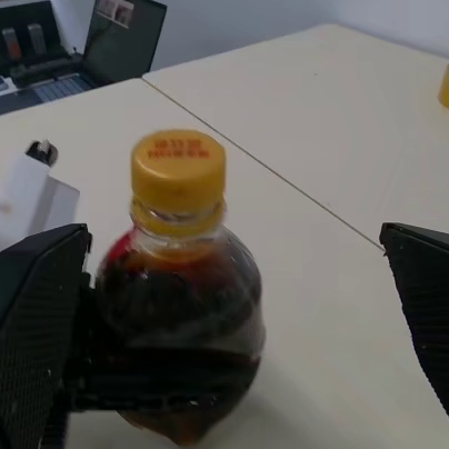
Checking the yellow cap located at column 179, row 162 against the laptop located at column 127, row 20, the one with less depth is the yellow cap.
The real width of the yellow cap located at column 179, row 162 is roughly 1.1 in.
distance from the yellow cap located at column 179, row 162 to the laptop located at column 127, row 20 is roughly 36.7 in
